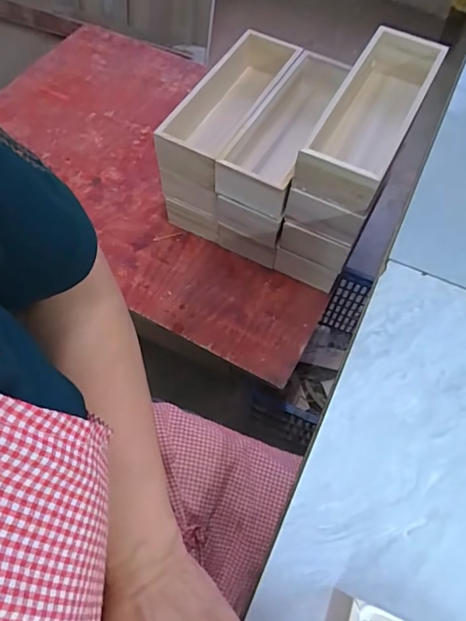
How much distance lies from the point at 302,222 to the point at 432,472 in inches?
14.14

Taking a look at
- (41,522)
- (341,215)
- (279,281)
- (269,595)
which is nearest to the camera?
(41,522)

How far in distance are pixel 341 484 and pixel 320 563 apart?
60 mm

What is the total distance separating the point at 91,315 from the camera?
27.9 centimetres

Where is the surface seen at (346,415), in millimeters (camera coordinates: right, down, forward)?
(99, 91, 375)

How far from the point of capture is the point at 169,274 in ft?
2.339

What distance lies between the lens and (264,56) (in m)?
0.736

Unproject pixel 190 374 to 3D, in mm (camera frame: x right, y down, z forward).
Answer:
(-109, 165, 1109)

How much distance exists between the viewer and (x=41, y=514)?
152mm

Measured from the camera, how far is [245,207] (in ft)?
2.011

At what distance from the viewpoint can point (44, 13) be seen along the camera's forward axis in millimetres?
1607

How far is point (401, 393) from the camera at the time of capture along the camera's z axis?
0.383m

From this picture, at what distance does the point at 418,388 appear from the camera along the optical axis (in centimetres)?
38.6

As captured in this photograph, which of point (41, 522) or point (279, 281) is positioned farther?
point (279, 281)

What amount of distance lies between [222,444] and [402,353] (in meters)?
0.196

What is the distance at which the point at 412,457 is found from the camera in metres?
0.358

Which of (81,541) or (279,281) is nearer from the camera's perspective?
(81,541)

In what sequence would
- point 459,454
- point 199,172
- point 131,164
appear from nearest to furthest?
point 459,454
point 199,172
point 131,164

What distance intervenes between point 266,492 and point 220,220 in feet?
1.316

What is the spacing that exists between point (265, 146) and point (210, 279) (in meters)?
0.225

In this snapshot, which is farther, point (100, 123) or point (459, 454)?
point (100, 123)

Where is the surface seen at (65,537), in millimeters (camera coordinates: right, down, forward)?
(-62, 84, 159)

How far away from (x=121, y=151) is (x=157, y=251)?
0.242m
